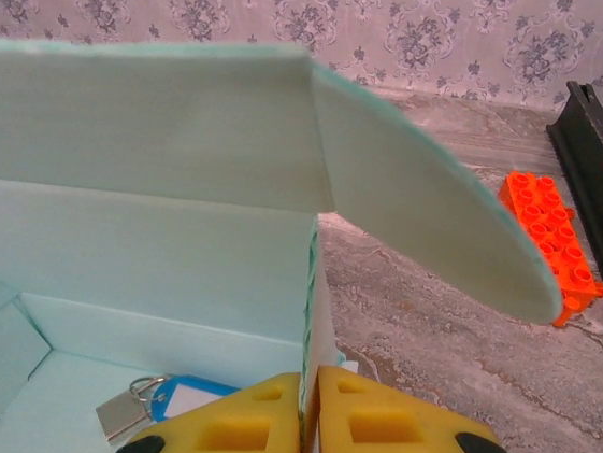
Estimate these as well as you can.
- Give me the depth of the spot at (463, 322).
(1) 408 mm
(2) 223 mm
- 2
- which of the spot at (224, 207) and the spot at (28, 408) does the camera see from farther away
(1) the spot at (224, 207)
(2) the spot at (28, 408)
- 2
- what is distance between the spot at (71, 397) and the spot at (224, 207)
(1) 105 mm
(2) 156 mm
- 2
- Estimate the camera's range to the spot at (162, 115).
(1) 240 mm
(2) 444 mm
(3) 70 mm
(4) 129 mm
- 3
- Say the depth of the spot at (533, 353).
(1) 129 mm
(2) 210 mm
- 2
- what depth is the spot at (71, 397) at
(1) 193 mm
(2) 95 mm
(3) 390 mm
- 1
